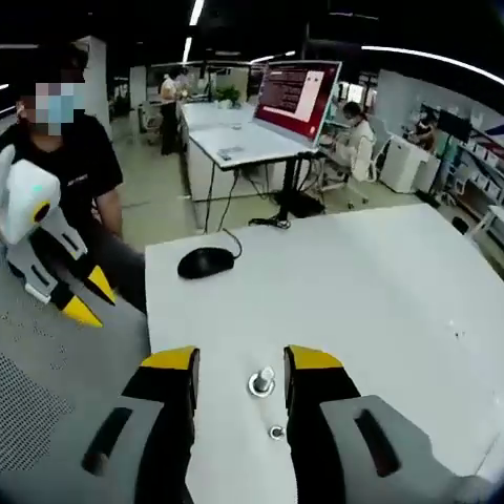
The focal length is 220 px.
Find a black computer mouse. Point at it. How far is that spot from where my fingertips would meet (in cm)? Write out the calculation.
Where the fingertips would meet: pixel (250, 340), depth ~ 12.8 cm
Black computer mouse: pixel (205, 261), depth ~ 41.9 cm
Forward = object depth - fingertip depth = 41.9 - 12.8 = 29.1 cm
Right of the fingertips ~ -6.2 cm
Down from the fingertips ~ -3.3 cm
Distance = sqrt(forward**2 + right**2 + down**2) = sqrt(29.1**2 + (-6.2)**2 + (-3.3)**2) = 29.9 cm
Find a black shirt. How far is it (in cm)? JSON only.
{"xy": [86, 167], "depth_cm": 59.7}
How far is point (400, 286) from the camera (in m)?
0.39
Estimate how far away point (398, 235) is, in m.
0.53
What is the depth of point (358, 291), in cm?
39.1
